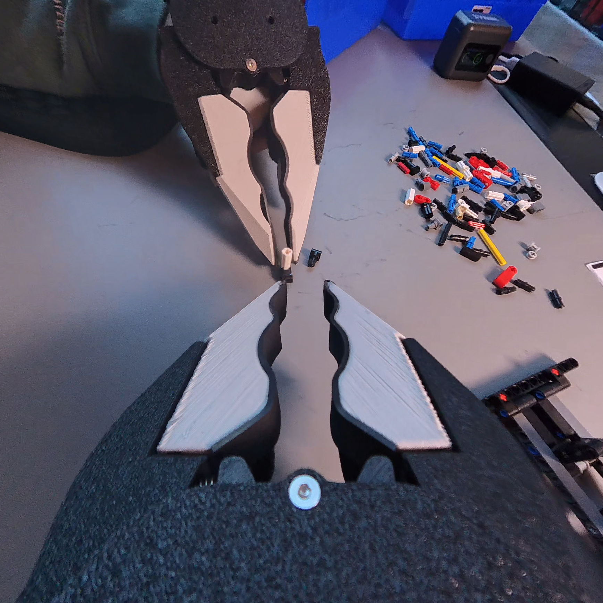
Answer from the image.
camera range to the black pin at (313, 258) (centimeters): 21.4
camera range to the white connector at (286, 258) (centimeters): 19.1
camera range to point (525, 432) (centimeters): 16.1
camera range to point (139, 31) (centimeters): 22.3
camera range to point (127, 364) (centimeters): 16.4
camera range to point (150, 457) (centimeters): 6.0
